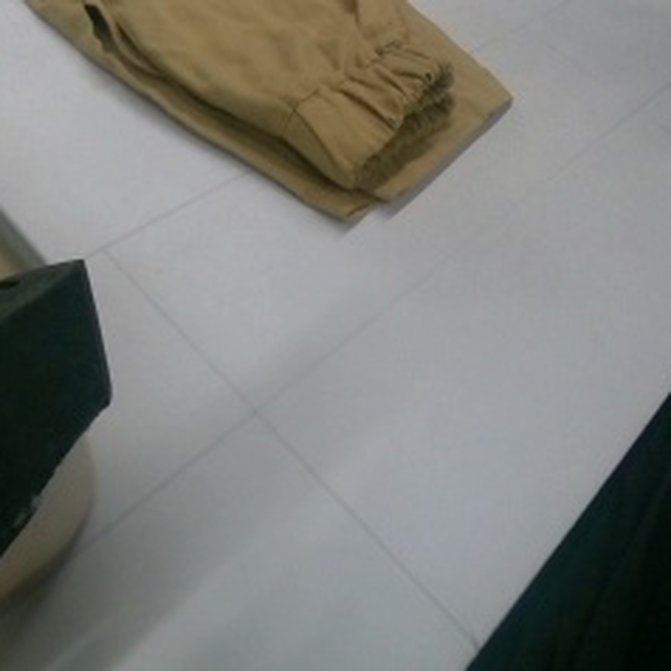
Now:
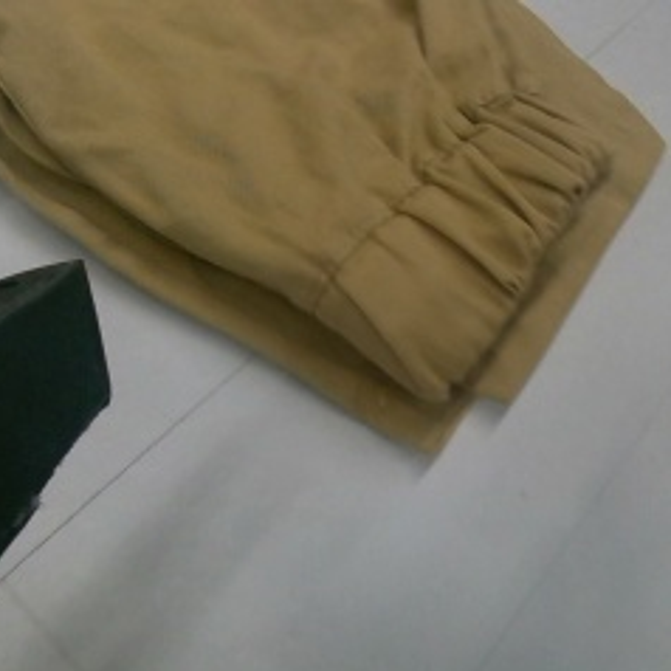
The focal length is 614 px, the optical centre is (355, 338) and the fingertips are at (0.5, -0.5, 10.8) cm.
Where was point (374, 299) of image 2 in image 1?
[315, 120]
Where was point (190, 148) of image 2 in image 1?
[222, 56]
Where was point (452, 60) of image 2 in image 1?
[373, 29]
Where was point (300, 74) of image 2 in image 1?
[286, 31]
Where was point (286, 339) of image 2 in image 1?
[269, 159]
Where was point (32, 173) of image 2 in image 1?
[134, 71]
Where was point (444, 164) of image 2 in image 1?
[361, 72]
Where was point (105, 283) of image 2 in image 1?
[171, 129]
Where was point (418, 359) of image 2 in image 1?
[337, 151]
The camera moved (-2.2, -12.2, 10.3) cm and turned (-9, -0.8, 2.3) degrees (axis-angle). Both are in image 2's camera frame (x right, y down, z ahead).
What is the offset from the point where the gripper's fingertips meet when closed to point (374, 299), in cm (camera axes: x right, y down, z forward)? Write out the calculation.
Match in image 1: (315, 120)
Lens distortion: small
Corrected for the turn = (315, 120) rotated by (9, 0.8, -2.3) degrees = (310, 6)
Shift in y = 6 − 299 = -293 px
Pixels from centre = 6 − 338 = -332 px
Depth = (focal length × move down − pixels from centre × move ahead) / shift = (614 × (-12.2) − (-332) × 10.3) / (-293) = (-7490.8 − (-3419.6)) / (-293) = -4071.2 / (-293) = 13.9 cm
Right of the camera = (x − centre x) × depth / focal length = (374 − 355) × 13.9 / 614 = 0.4 cm
Down from the camera = (y − centre y) × depth / focal length = (299 − 338) × 13.9 / 614 = -0.9 cm
Offset = (right, down, depth) − fingertips = (0.4, -0.9, 13.9) − (0.5, -0.5, 10.8) = (-0.1, -0.4, 3.1) cm
Between the fingers? no
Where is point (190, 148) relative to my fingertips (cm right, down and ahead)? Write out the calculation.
Match in image 1: (222, 56)
Lens distortion: small
Corrected for the turn = (222, 56) rotated by (9, 0.8, -2.3) degrees = (205, -64)
Shift in y = -64 − 148 = -212 px
Pixels from centre = -64 − 338 = -402 px
Depth = (focal length × move down − pixels from centre × move ahead) / shift = (614 × (-12.2) − (-402) × 10.3) / (-212) = (-7490.8 − (-4140.6)) / (-212) = -3350.2 / (-212) = 15.8 cm
Right of the camera = (x − centre x) × depth / focal length = (190 − 355) × 15.8 / 614 = -4.2 cm
Down from the camera = (y − centre y) × depth / focal length = (148 − 338) × 15.8 / 614 = -4.9 cm
Offset = (right, down, depth) − fingertips = (-4.2, -4.9, 15.8) − (0.5, -0.5, 10.8) = (-4.7, -4.4, 5.0) cm
Between the fingers? no
